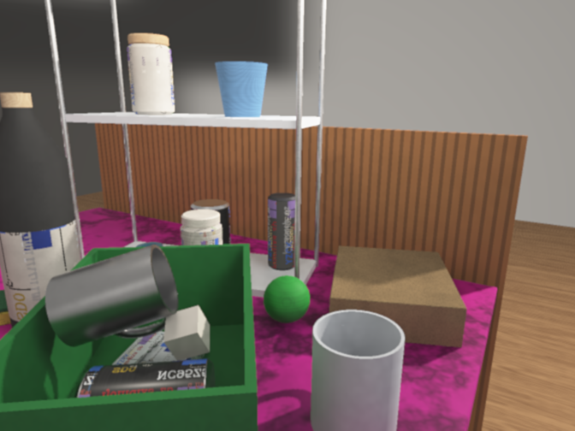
1. is the camera less than 40 cm away from the box at 401,292
no
2. In terms of distance from the camera, does the jar at 151,74 exceed pixel 74,250?
yes
3. Checking: how far is pixel 279,296 from my camera right now? I need it in centimeters.
Close to 56.4 cm.
